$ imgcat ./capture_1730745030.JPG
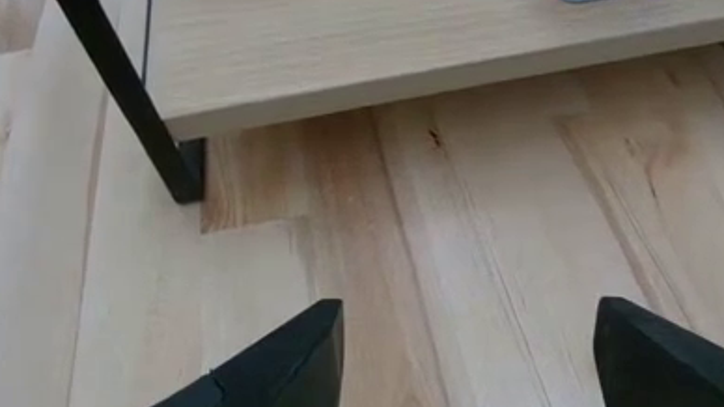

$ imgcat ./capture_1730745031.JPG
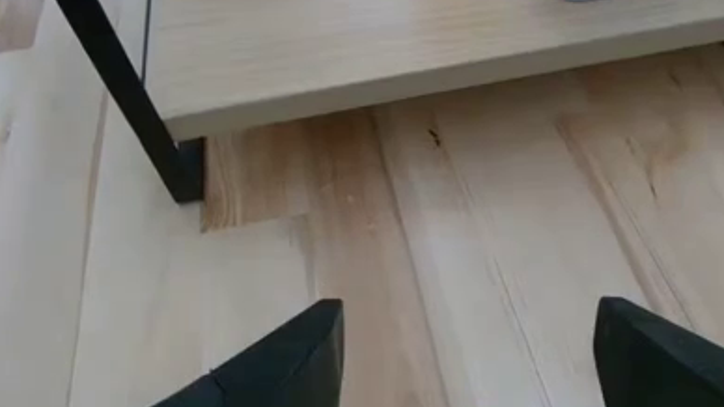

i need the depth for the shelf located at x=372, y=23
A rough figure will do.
Approximately 25 cm.
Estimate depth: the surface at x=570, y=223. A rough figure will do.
Close to 23 cm.
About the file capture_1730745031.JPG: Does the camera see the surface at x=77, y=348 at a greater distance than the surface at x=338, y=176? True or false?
False
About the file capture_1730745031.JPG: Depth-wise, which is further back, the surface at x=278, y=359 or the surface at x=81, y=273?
That's the surface at x=81, y=273.
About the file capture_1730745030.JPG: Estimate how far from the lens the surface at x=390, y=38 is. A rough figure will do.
Looks like 24 cm.
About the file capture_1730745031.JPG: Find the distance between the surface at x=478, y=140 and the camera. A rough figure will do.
Somewhere near 26 cm.
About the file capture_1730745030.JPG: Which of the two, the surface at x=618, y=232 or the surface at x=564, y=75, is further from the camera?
The surface at x=564, y=75, it's more distant.
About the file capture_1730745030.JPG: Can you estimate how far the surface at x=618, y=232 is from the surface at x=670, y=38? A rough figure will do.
Just about 8 cm.
